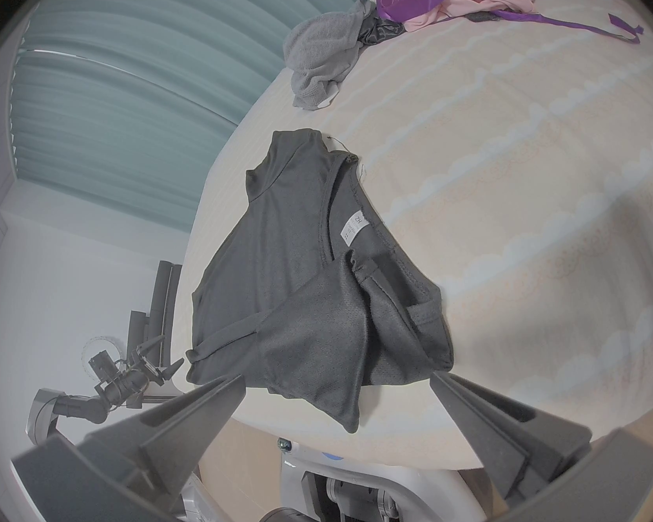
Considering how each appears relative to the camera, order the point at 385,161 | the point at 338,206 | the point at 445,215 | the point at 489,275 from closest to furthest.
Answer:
the point at 489,275 < the point at 445,215 < the point at 385,161 < the point at 338,206

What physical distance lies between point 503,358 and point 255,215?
38.6 centimetres

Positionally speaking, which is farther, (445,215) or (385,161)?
(385,161)

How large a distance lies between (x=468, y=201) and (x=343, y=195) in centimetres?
12.5

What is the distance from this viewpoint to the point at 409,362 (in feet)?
0.375

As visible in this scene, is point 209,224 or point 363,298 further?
point 209,224

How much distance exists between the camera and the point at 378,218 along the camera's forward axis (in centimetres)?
17.3

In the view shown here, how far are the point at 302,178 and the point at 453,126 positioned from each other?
0.196 meters

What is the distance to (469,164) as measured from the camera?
0.416 feet

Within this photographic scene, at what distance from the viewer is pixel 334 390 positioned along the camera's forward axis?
0.138 meters

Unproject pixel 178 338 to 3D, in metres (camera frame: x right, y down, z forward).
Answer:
(-0.615, 0.310, 0.693)

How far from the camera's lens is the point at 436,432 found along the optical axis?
9.4cm

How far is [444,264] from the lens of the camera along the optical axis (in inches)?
4.94

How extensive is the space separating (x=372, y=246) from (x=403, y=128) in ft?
0.432

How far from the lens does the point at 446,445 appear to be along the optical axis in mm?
87

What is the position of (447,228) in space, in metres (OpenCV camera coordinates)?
(0.085, -0.024, 0.130)

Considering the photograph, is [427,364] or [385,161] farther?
[385,161]

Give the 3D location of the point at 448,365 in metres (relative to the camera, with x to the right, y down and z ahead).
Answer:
(0.074, 0.062, 0.101)

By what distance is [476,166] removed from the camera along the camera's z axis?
123 millimetres

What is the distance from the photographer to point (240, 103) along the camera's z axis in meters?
1.224

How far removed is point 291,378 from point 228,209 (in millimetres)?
513

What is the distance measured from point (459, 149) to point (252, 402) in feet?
1.261

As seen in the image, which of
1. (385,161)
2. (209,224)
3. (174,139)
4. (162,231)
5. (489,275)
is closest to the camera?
(489,275)
